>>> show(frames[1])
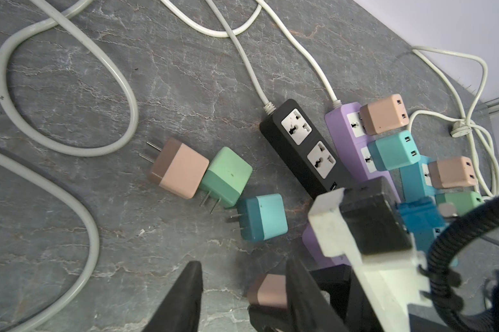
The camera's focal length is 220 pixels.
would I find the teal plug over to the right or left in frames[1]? right
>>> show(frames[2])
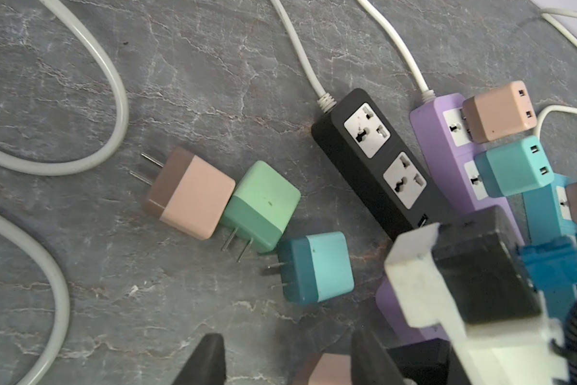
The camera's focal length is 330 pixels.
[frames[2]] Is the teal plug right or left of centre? right
